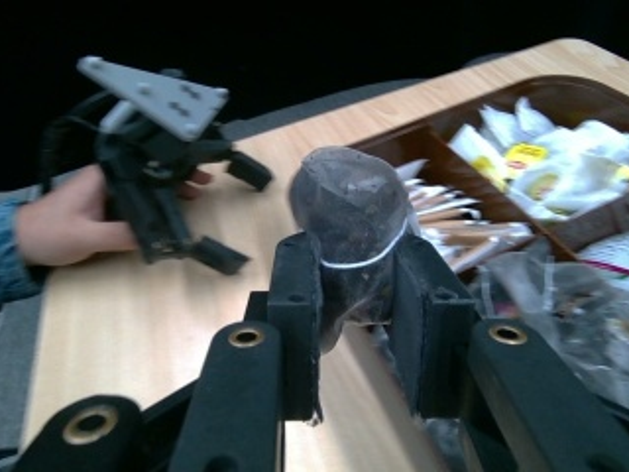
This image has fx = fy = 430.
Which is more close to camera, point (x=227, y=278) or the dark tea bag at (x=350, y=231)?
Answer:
the dark tea bag at (x=350, y=231)
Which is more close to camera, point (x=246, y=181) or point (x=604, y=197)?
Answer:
point (x=604, y=197)
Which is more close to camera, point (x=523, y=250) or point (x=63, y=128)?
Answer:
point (x=523, y=250)
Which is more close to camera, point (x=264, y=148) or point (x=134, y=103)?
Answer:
point (x=134, y=103)
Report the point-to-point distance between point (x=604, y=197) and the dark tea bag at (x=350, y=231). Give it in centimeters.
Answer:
24.2cm
